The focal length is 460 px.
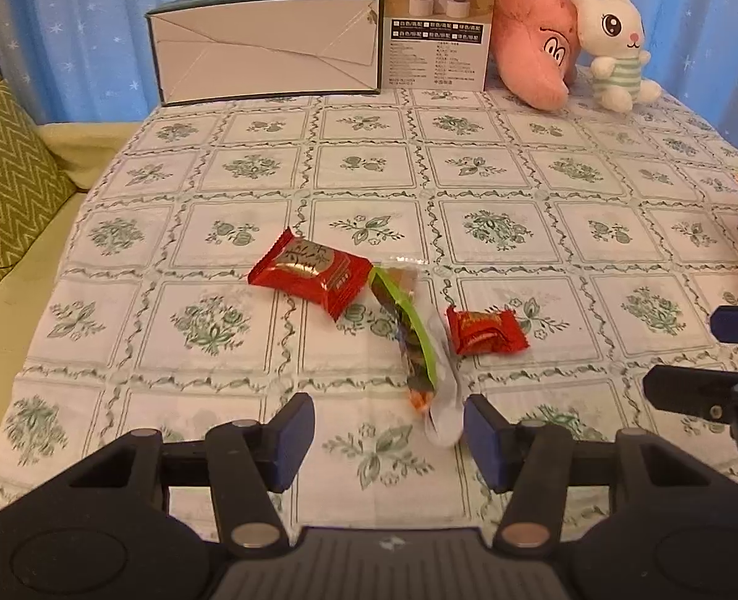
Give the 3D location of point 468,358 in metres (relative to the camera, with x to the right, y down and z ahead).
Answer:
(0.057, 0.034, 0.261)

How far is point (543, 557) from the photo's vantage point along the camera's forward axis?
5.6 centimetres

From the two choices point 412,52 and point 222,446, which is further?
point 412,52

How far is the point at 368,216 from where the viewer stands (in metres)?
0.349

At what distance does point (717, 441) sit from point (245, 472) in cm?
27.4

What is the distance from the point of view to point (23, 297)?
29.10 inches

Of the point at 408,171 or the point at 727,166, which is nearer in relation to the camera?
the point at 408,171

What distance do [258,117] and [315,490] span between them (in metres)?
0.397

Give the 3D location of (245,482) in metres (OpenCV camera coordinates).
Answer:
(-0.022, 0.032, 0.076)

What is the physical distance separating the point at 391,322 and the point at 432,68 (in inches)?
14.85

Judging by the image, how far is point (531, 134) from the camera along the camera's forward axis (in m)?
0.446

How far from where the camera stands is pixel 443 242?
1.084ft

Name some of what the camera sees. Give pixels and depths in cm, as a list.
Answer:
- worktop (254, 146): 41.7 cm

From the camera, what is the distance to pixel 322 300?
0.268 meters

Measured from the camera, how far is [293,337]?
271mm

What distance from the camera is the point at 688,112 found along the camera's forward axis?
0.552 meters

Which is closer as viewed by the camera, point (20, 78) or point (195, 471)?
point (195, 471)

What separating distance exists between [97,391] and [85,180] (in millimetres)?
960
